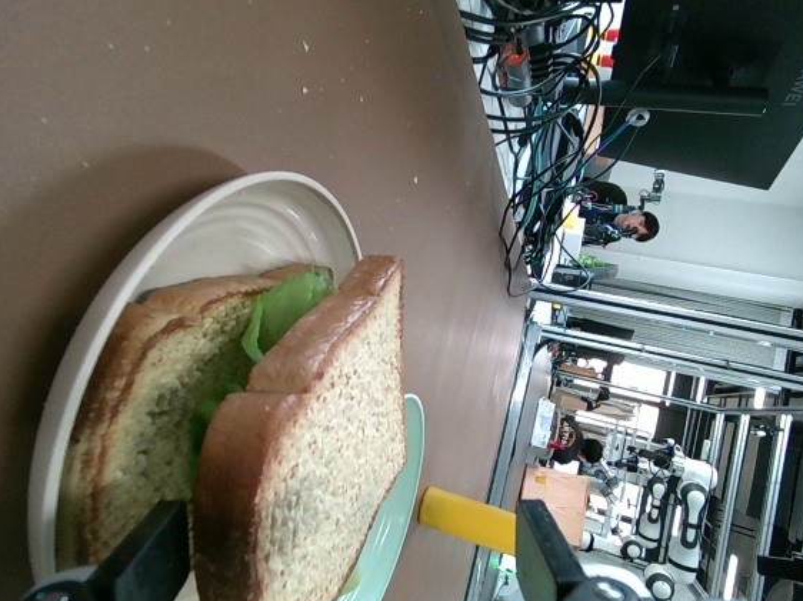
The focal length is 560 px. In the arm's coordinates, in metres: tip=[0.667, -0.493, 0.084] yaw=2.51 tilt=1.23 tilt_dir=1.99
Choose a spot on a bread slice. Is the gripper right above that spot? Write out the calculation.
Bread slice: at (303, 458)
Spot straight below the gripper: (308, 494)
Offset right in the picture ≈ 0.000 m
Offset up in the picture ≈ 0.015 m
Picture right, in the arm's axes = (cos(yaw), sin(yaw)) = (cos(2.51), sin(2.51)) = (-0.807, 0.590)
Picture up, in the arm's axes = (-sin(yaw), cos(yaw)) = (-0.590, -0.807)
Move = offset right * picture right + offset up * picture up = 0.000 * (-0.807, 0.590) + 0.015 * (-0.590, -0.807) = (-0.009, -0.012) m
Target = tip + move = (0.667, -0.493) + (-0.009, -0.012) = (0.658, -0.505) m
Distance to move = sqrt((-0.009)^2 + (-0.012)^2) = 0.015 m
Lined up (within 0.02 m)? 0.015 < 0.02, so yes
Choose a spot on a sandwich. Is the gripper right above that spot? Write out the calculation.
Sandwich: at (259, 416)
Spot straight below the gripper: (308, 494)
Offset right in the picture ≈ -0.007 m
Offset up in the picture ≈ 0.036 m
Picture right, in the arm's axes = (cos(yaw), sin(yaw)) = (cos(2.51), sin(2.51)) = (-0.807, 0.590)
Picture up, in the arm's axes = (-sin(yaw), cos(yaw)) = (-0.590, -0.807)
Move = offset right * picture right + offset up * picture up = -0.007 * (-0.807, 0.590) + 0.036 * (-0.590, -0.807) = (-0.016, -0.033) m
Target = tip + move = (0.667, -0.493) + (-0.016, -0.033) = (0.651, -0.526) m
Distance to move = sqrt((-0.016)^2 + (-0.033)^2) = 0.037 m
Lined up (within 0.02 m)? 0.037 >= 0.02, so no
